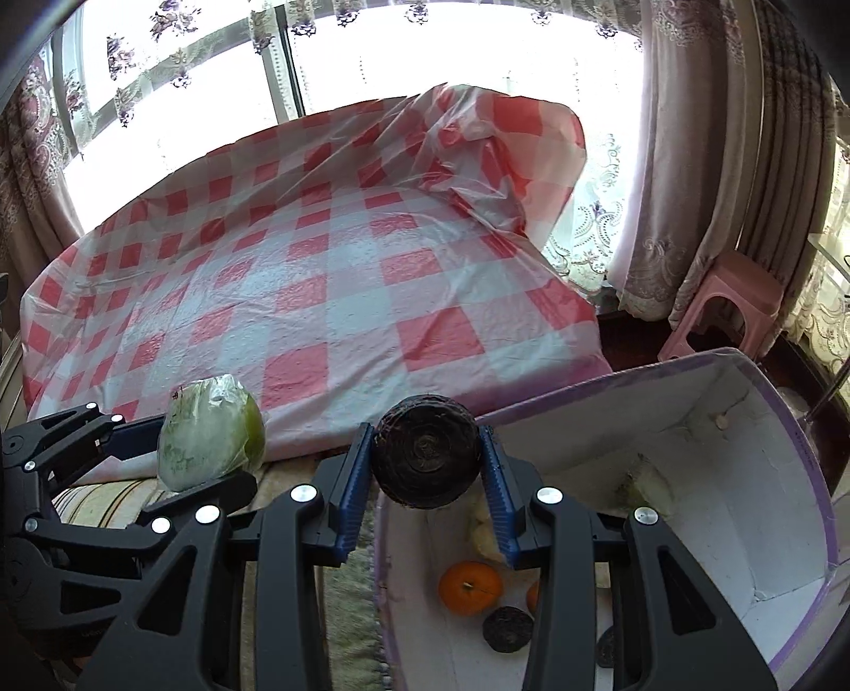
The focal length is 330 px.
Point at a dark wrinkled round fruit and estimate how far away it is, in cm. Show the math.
Pixel: (426, 447)
Opposite edges: (372, 451), (479, 451)
Span in the image = 479 - 372 = 107 px
True span ~ 3.6 cm
Depth = focal length * true span / span in the image = 330 * 3.6 / 107 = 11.1 cm
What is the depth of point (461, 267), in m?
0.307
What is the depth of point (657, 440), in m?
0.263
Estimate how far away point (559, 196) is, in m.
0.345
